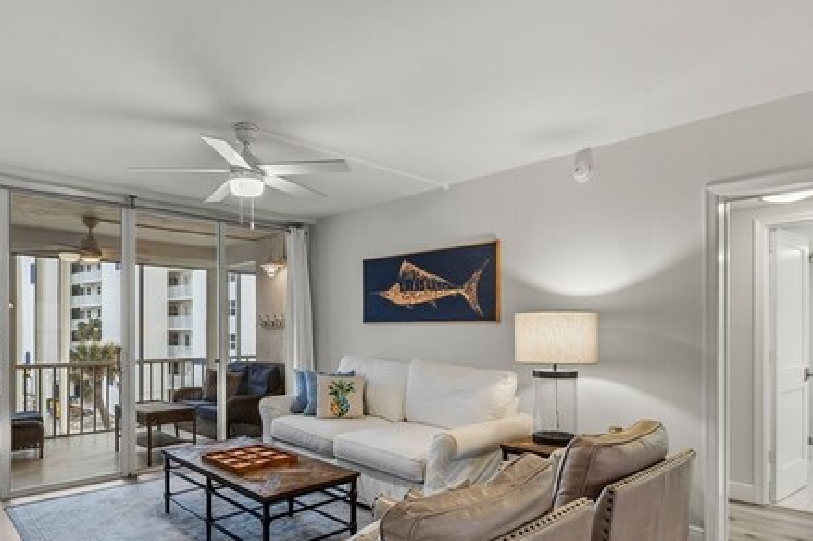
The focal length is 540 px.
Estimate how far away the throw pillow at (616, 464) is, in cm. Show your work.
Edge pixels: (557, 475), (668, 446)
Actual span ~ 37.6 cm
Apparent span = sqrt((668 - 557)**2 + (475 - 446)**2) = 115 px
Distance from the camera = focal length * actual span / apparent span = 540 * 37.6 / 115 = 176.6 cm
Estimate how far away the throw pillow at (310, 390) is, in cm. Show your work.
Edge pixels: (311, 370), (310, 415)
Actual span ~ 39.1 cm
Apparent span = sqrt((311 - 310)**2 + (415 - 370)**2) = 45 px
Distance from the camera = focal length * actual span / apparent span = 540 * 39.1 / 45 = 469.2 cm
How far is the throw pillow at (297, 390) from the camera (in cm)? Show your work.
Edge pixels: (300, 368), (298, 413)
Actual span ~ 39.5 cm
Apparent span = sqrt((300 - 298)**2 + (413 - 368)**2) = 45 px
Distance from the camera = focal length * actual span / apparent span = 540 * 39.5 / 45 = 474.0 cm
